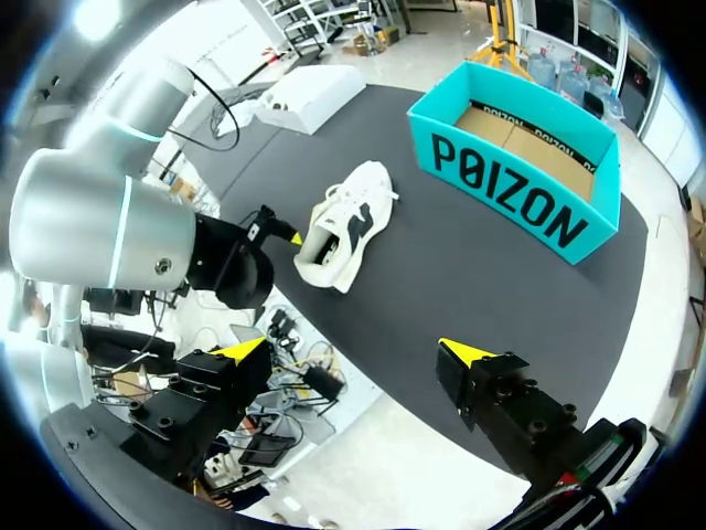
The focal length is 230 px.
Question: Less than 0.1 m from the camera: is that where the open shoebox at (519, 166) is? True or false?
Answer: False

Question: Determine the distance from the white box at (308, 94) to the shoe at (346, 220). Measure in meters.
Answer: 0.639 m

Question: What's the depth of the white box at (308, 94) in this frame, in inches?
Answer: 27.3 in

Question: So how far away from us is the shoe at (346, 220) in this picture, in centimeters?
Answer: 39.6 cm

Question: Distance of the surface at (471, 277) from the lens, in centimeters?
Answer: 38.0 cm

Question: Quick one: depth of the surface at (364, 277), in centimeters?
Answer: 45.1 cm

